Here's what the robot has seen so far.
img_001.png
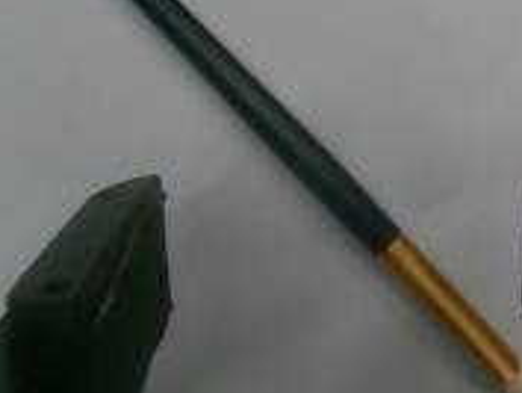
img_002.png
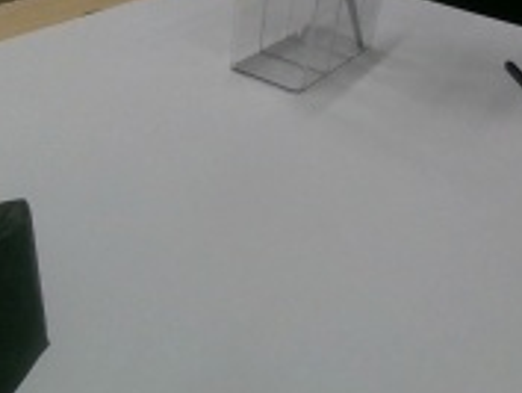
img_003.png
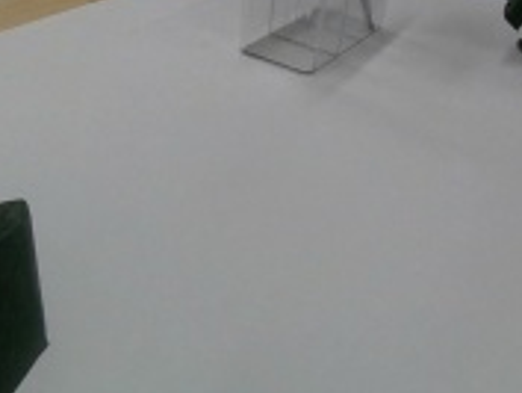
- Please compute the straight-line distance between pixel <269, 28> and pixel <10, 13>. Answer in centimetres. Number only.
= 22.7
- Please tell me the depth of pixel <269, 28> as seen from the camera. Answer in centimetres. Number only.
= 43.0
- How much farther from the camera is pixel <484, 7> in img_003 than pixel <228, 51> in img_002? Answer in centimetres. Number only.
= 10.3
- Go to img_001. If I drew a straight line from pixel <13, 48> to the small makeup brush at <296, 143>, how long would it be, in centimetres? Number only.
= 5.8
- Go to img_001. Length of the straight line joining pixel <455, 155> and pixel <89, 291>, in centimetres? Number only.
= 9.0
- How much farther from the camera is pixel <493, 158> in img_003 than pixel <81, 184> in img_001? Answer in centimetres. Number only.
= 24.4
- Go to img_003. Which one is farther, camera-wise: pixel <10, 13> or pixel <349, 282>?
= pixel <10, 13>
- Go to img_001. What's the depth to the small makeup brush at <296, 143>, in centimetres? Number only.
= 12.6
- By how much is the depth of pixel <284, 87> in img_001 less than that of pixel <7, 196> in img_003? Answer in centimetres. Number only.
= 16.8
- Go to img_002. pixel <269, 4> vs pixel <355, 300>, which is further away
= pixel <269, 4>
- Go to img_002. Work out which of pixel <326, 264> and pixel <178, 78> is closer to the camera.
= pixel <326, 264>
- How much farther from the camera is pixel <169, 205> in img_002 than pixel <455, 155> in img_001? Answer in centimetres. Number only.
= 18.5
